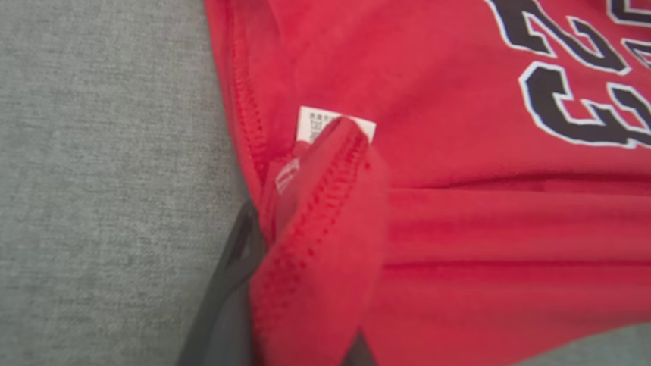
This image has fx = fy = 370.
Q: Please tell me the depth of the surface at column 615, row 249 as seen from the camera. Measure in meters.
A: 0.143
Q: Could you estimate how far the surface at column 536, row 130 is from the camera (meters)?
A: 0.154
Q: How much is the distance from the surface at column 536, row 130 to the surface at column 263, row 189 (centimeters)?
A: 11.4
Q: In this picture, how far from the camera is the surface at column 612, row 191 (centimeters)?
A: 16.0
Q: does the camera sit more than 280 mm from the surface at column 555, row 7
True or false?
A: false
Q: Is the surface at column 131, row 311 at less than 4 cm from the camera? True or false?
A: false
